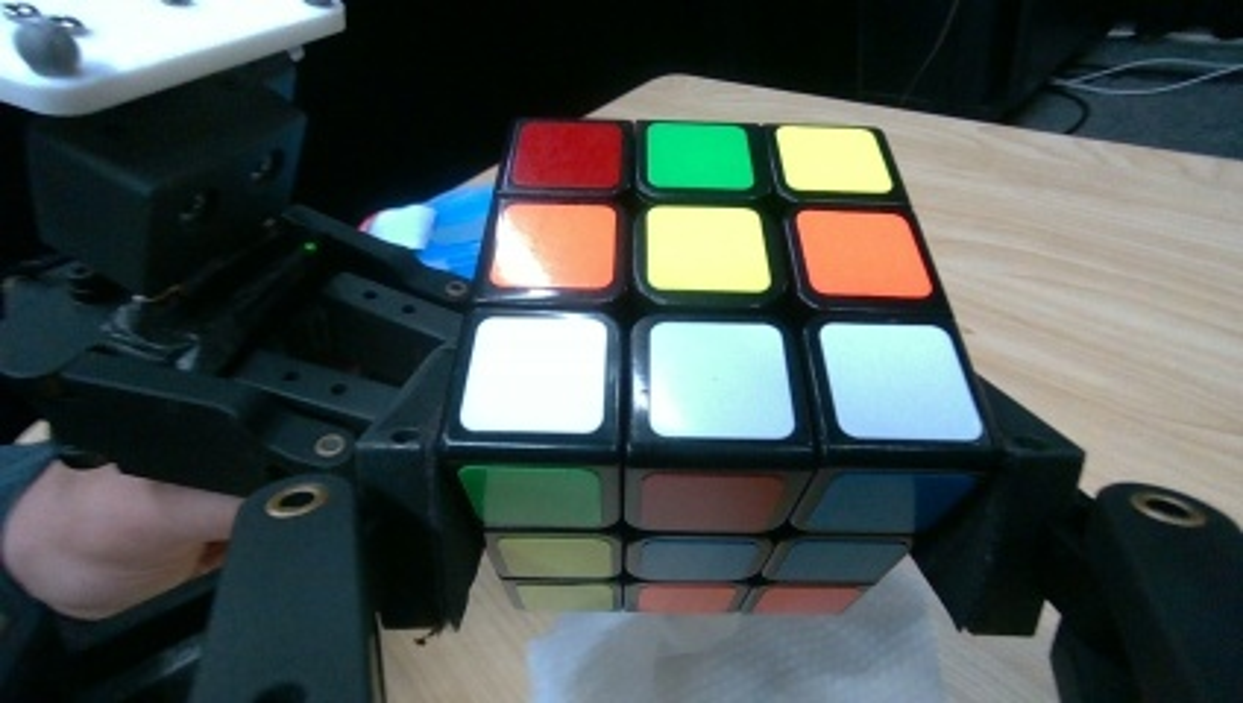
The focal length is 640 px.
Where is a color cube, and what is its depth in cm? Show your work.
Pixel: (719, 432)
Edge pixels: (458, 366), (968, 366)
Apparent span = 968 − 458 = 510 px
True span ≈ 5.8 cm
Distance from the camera = focal length × true span ÷ apparent span = 640 × 5.8 ÷ 510 = 7.3 cm
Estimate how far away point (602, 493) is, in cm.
7.1
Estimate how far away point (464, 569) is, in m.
0.079
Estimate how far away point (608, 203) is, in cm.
8.5
